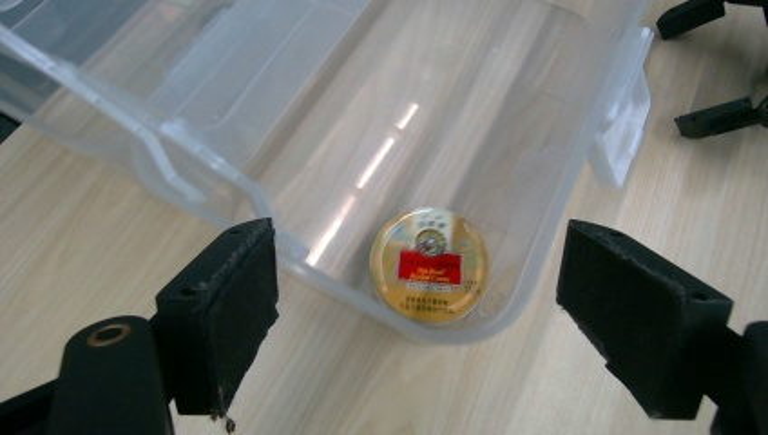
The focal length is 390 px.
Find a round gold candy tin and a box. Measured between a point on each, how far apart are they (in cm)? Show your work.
Round gold candy tin: at (430, 265), depth ≈ 23.0 cm
Box: at (326, 115), depth ≈ 30.4 cm
Offset in the image plane ≈ 12.9 cm
Depth offset = 30.4 - 23.0 = 7.4 cm
Straight-line distance = sqrt(offset in the image plane^2 + depth offset^2) = sqrt(12.9^2 + 7.4^2) = 14.9 cm
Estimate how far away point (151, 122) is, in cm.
16.6
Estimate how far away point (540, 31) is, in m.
0.332
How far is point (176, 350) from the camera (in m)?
0.065
